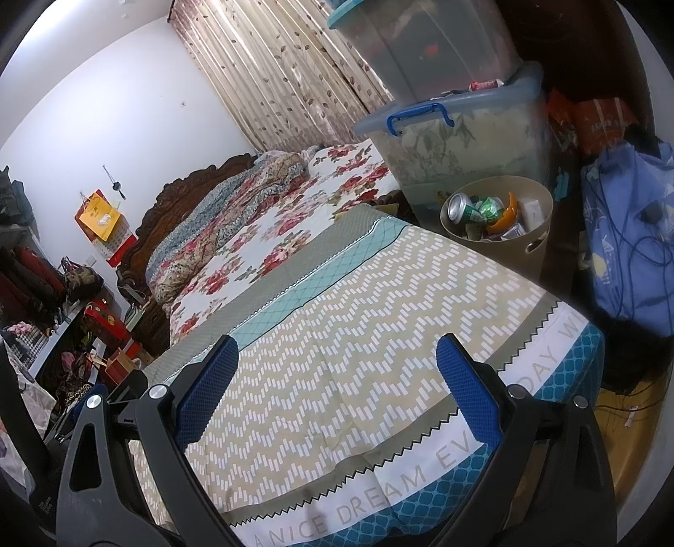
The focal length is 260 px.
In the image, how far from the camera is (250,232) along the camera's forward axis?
53.20 inches

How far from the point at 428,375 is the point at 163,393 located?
22.9 centimetres

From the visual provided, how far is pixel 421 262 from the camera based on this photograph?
36.8 cm

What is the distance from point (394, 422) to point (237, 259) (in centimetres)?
105.3

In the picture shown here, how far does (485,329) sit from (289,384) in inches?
9.66

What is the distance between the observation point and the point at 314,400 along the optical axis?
27.2 centimetres

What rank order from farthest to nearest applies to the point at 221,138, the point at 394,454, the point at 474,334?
1. the point at 221,138
2. the point at 474,334
3. the point at 394,454

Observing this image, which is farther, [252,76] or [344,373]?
[252,76]

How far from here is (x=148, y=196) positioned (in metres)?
1.848

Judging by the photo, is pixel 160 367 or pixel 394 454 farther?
pixel 160 367

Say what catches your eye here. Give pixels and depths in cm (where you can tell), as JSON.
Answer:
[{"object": "tan waste bin", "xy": [535, 235], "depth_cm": 30.3}, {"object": "cloth-covered table", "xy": [379, 303], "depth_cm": 34.8}, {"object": "green drink can", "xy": [465, 208], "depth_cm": 39.8}, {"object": "blue bag", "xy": [627, 235]}]

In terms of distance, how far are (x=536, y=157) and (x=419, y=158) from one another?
280 millimetres

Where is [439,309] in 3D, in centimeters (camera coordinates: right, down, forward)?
(12.1, 4.5, 28.6)

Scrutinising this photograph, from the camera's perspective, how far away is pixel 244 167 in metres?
2.300

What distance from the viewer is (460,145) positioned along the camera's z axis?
0.444 m

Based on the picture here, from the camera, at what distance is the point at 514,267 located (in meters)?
0.341

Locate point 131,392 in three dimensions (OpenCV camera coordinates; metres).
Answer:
(-0.150, 0.089, 0.130)

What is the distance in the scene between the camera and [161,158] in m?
1.844
